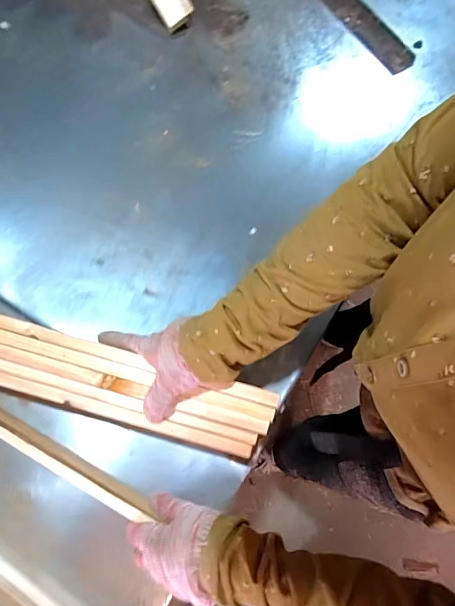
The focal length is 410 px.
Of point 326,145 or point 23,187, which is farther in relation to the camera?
point 326,145

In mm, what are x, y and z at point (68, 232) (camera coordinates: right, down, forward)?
(-212, -82, 534)

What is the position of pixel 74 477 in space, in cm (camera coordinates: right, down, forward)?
(-16.6, 19.2, 39.8)

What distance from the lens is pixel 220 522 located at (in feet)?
1.166

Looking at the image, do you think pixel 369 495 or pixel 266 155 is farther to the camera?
pixel 266 155

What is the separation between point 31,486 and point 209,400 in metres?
0.240

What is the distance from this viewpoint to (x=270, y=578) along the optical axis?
0.311 m

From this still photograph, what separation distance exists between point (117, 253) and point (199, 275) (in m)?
0.111

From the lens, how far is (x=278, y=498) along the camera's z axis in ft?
3.750

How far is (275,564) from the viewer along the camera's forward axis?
32.1 centimetres

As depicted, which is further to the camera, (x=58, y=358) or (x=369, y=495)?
(x=369, y=495)

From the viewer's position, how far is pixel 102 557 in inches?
17.03

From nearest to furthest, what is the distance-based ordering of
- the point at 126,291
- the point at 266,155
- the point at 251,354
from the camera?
the point at 251,354 → the point at 126,291 → the point at 266,155

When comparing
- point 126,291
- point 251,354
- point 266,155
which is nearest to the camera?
point 251,354

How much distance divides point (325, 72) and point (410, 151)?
406 millimetres

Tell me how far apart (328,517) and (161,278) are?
3.162 feet

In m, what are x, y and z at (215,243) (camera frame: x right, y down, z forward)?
(-0.022, -0.068, 0.562)

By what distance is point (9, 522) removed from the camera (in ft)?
1.355

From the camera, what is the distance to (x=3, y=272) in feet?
1.676

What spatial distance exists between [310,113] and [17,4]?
462 mm

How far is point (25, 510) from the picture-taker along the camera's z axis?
424mm

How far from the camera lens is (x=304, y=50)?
68.2cm

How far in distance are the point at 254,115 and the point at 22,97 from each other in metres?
0.330
